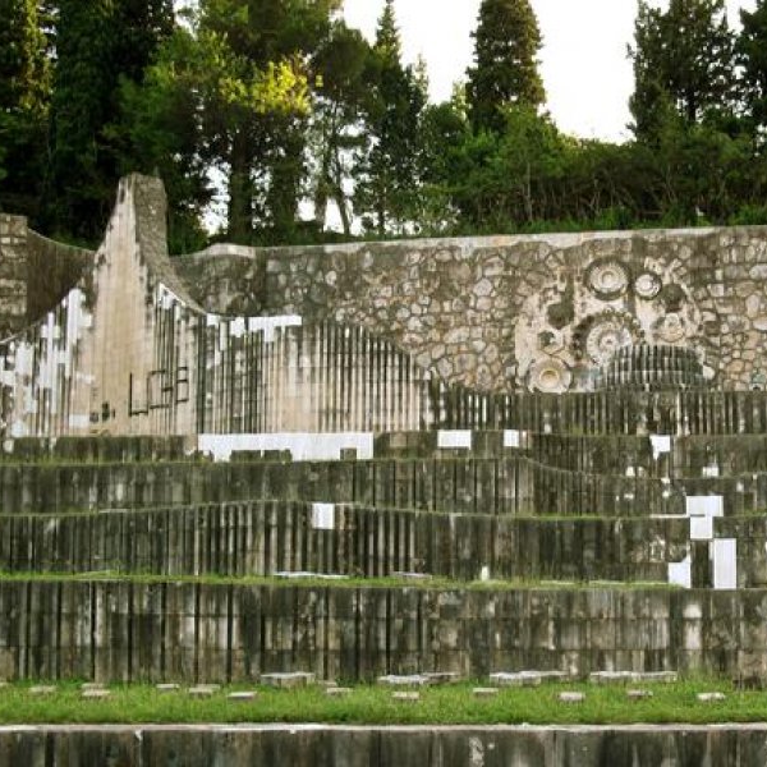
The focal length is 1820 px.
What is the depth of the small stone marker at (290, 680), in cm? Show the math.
Opposite edges: (260, 680), (314, 678)
Physical size parallel to the image plane ≈ 39.5 cm
Size in the image = √((314 - 260)² + (680 - 678)²) = 54 px
Depth = focal length · physical size / size in the image = 1820 · 39.5 / 54 = 1331.3 cm
